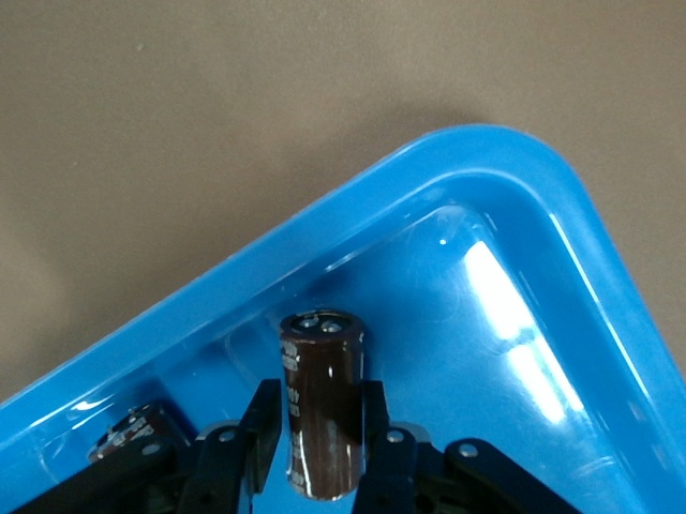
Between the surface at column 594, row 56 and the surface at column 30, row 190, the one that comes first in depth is the surface at column 594, row 56.
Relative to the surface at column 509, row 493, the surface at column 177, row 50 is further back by 0.05 m.
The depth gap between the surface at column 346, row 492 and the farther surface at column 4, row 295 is 0.03 m.
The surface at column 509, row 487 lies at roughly 0.09 m from the camera.
